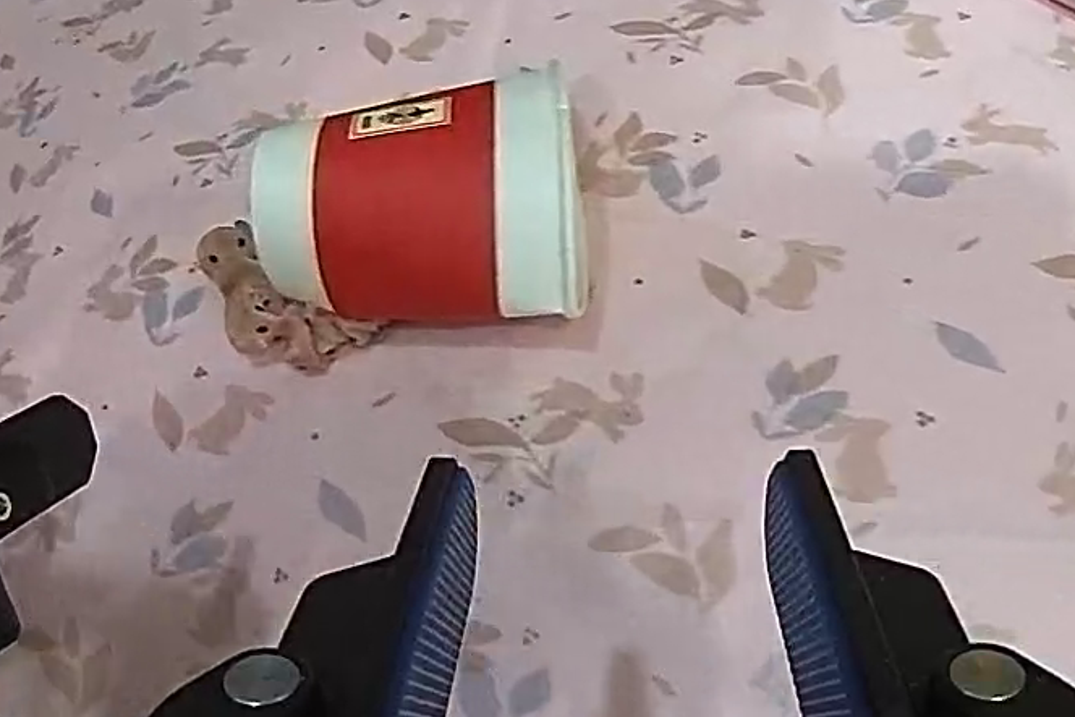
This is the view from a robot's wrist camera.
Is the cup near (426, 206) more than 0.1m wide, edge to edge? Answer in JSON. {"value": false}
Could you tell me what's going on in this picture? A pale mint cup with a red band lies on its side on a pinkish cloth printed with leaves and rabbits. A small beige, lumpy object with dark dots is tucked beside the cup's base. In the foreground, a black gripper with two blue-padded fingers is open.
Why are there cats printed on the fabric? The printed animals are rabbits, not cats.
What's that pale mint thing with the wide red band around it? It's a cup, lying on its side.
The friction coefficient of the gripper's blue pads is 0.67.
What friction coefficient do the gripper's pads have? The gripper's pads have a friction coefficient of 0.67.
